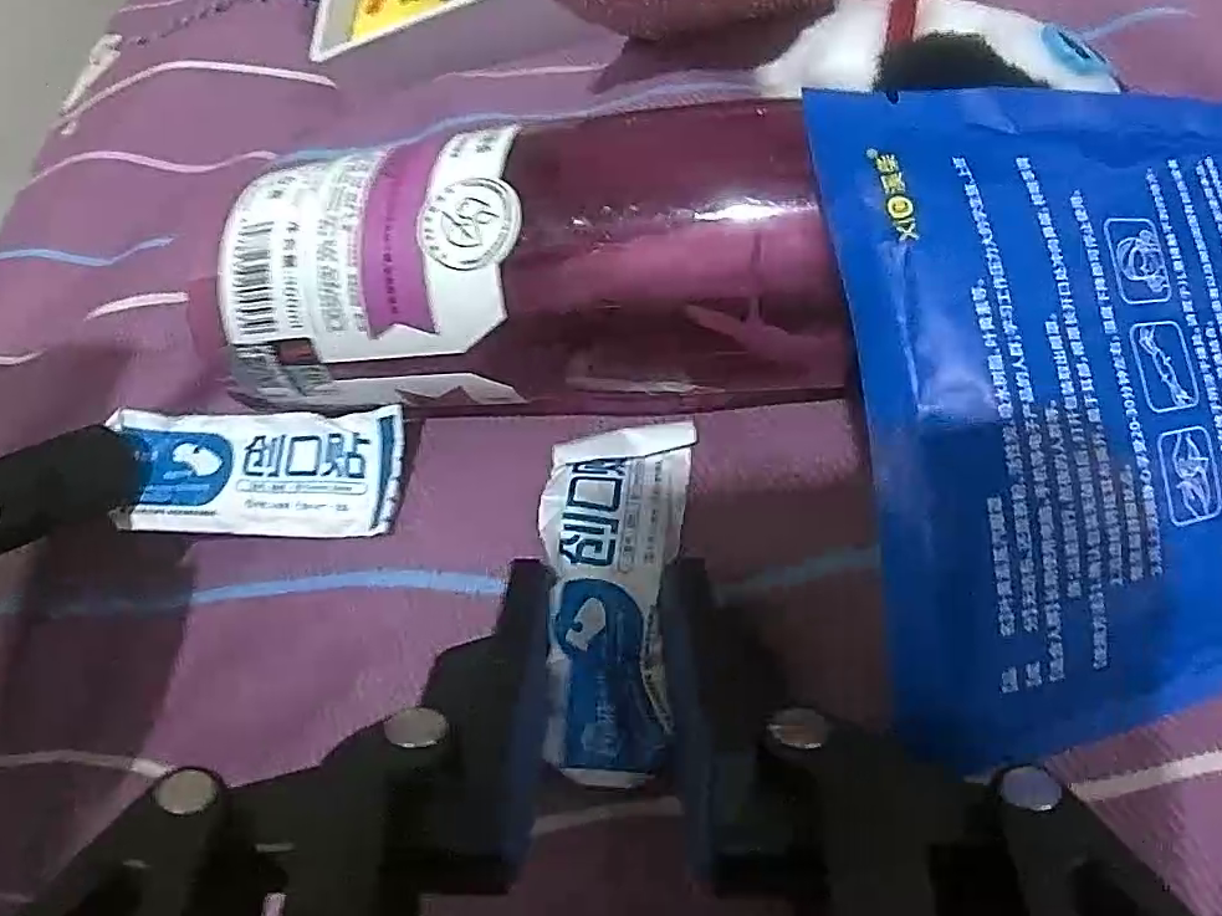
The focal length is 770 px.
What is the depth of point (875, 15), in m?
0.131
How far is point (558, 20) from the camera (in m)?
0.217
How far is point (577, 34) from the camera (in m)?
0.219
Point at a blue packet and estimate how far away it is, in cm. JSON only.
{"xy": [1155, 439], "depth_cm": 8.4}
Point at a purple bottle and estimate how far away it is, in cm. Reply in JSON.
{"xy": [644, 260], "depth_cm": 11.9}
